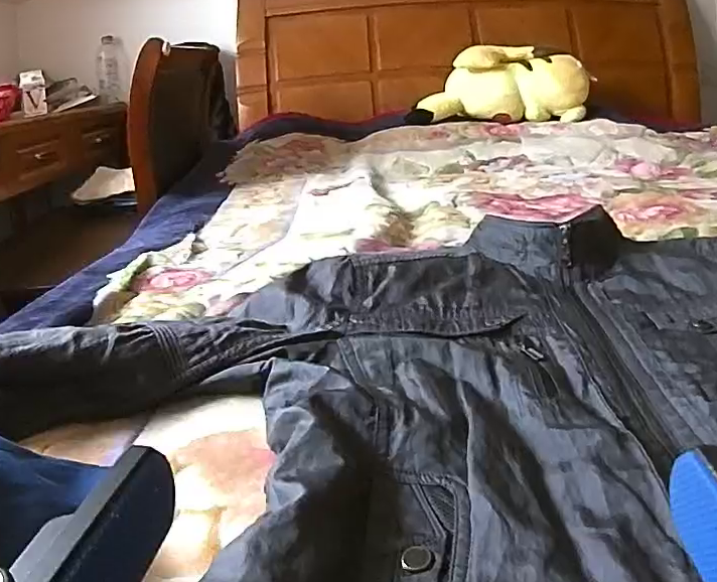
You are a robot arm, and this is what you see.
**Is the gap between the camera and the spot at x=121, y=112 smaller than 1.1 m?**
Nope.

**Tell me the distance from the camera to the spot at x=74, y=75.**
1.83 m.

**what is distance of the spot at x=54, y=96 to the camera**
1.68 m.

